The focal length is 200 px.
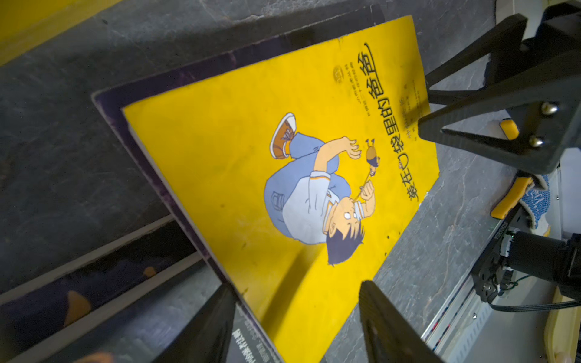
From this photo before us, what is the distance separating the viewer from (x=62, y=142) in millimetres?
105

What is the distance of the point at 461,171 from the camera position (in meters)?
0.28

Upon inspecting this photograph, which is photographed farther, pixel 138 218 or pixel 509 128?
pixel 509 128

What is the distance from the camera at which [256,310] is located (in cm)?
9.4

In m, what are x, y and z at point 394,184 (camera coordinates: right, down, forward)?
(0.079, 0.004, 0.160)

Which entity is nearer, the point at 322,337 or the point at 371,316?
the point at 371,316

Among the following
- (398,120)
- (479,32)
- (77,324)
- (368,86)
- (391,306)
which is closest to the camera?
(391,306)

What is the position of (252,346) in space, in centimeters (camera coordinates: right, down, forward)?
(-2.7, 10.0, 12.9)

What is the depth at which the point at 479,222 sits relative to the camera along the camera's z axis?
31.7cm

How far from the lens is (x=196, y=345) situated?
61 mm

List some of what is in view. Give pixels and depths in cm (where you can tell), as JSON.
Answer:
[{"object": "dark book", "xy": [219, 66]}, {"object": "yellow book", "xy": [251, 176], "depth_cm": 9.3}]

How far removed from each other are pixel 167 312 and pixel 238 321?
1.57 inches

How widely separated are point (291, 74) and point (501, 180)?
16.77 inches

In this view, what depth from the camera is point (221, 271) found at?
3.41 inches

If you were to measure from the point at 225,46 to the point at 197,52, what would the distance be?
19 mm

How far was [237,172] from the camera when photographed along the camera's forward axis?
89 millimetres

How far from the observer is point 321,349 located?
0.377 ft

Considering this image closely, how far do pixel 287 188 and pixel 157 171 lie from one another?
0.181 feet
